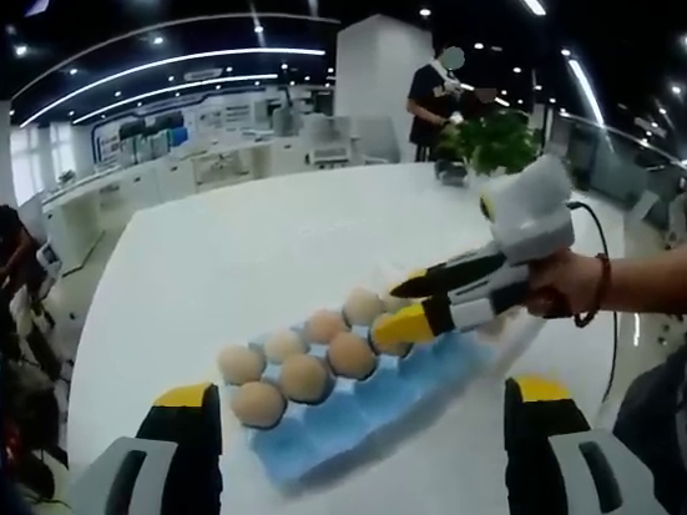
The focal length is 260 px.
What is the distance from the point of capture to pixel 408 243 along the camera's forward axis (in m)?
0.52

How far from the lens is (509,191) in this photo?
0.17 metres

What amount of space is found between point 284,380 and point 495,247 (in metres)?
0.22

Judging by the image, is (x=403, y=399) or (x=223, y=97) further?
(x=223, y=97)

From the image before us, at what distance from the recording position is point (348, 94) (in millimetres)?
3444

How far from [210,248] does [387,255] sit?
363mm

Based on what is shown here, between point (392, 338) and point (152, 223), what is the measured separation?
2.597 feet

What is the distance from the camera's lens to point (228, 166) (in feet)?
8.47

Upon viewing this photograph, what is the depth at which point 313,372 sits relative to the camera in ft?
0.68

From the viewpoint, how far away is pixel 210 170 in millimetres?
2417

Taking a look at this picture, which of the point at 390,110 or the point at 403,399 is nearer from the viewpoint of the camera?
the point at 403,399

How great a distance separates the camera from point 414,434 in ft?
0.64

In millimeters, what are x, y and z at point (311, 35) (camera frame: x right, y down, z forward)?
(-683, -4201, 3689)

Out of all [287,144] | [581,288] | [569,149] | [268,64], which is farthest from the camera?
[268,64]

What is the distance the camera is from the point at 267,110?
545.5 cm

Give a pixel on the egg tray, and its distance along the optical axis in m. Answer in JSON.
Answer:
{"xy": [360, 407], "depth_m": 0.197}

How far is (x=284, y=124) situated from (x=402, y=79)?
5.235ft

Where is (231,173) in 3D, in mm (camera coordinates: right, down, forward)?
(-1247, -921, 2647)
